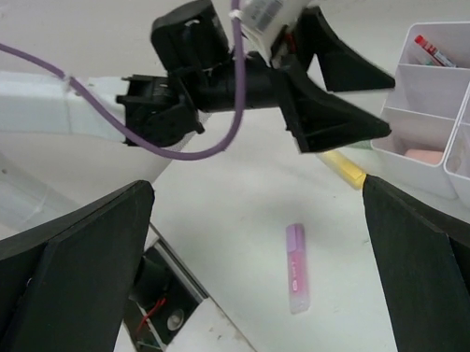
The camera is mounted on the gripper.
Q: Could you work out how far sideways the hand needs to shift to line up with the beige eraser at (x=431, y=157)? In inches, please.
A: Right by 7.5 in
Q: In this wrist-cam shot, is the yellow highlighter at (x=334, y=159) on the left or the right side of the fingers?
A: Right
Q: What forward advance puts the fingertips level with the yellow highlighter at (x=334, y=159)? In inches, please.
A: 9.8 in
Q: If the end effector travels 3 in straight along where it's pointed, does it stop short of the beige eraser at (x=431, y=157)?
A: Yes
